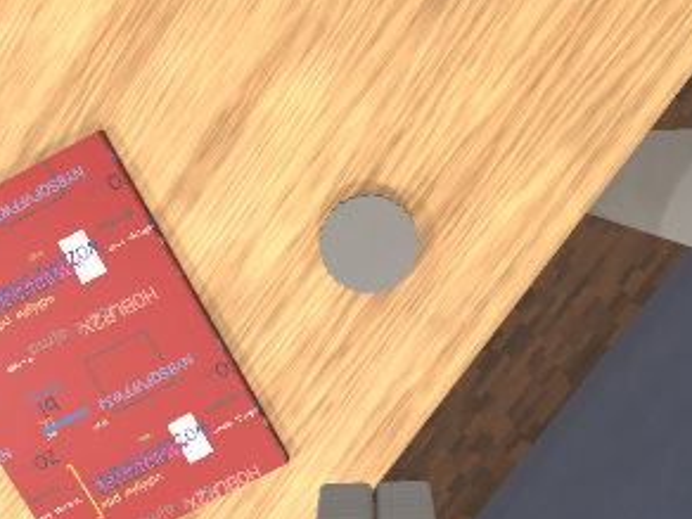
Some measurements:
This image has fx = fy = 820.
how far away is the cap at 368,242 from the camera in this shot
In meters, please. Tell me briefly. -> 0.404 metres from the camera.
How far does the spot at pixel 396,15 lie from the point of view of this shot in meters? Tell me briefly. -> Depth: 0.399 metres.
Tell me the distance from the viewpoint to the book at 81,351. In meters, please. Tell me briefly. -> Around 0.415 metres.
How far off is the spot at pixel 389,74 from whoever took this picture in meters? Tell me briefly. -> Maybe 0.403 metres.
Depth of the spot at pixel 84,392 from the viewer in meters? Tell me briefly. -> The depth is 0.418 metres.
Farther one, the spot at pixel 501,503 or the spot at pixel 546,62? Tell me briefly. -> The spot at pixel 501,503.
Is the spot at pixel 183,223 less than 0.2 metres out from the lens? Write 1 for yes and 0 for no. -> 0
